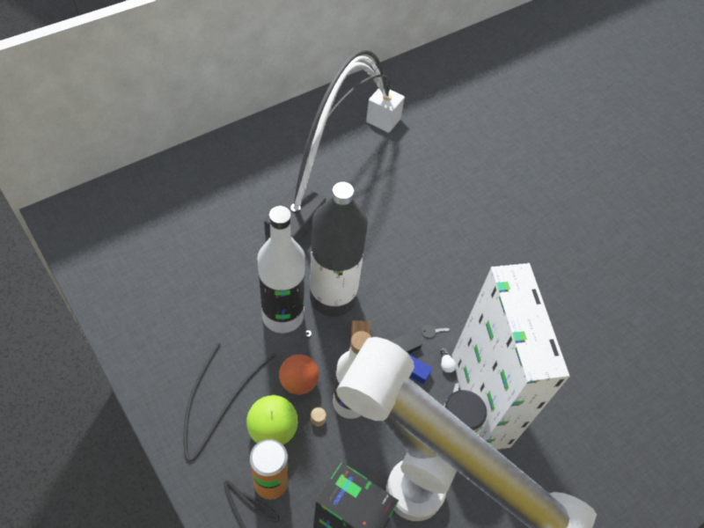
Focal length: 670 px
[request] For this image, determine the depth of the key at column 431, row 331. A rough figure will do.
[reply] 124 cm
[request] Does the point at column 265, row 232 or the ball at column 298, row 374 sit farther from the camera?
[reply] The point at column 265, row 232
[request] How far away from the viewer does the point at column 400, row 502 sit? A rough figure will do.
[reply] 103 cm
